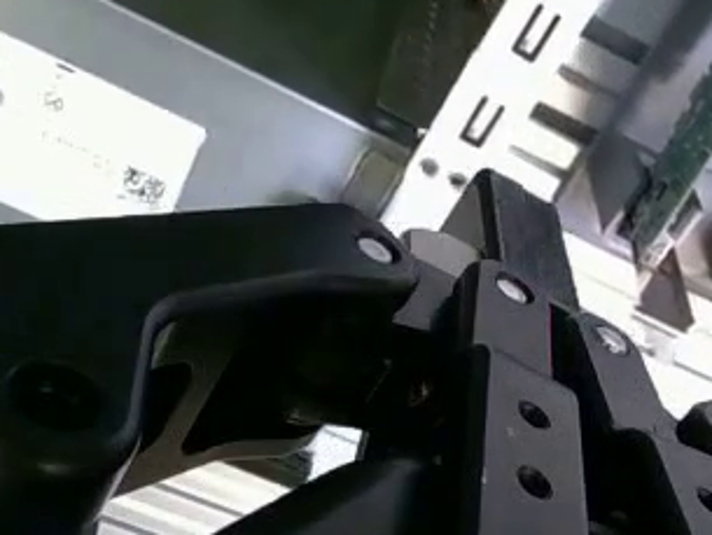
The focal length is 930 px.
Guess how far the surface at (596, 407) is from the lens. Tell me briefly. 4.2 inches.
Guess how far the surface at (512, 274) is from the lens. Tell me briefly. 4.8 inches.
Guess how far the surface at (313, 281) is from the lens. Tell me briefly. 4.0 inches.
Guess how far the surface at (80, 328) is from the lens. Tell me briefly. 3.1 inches.
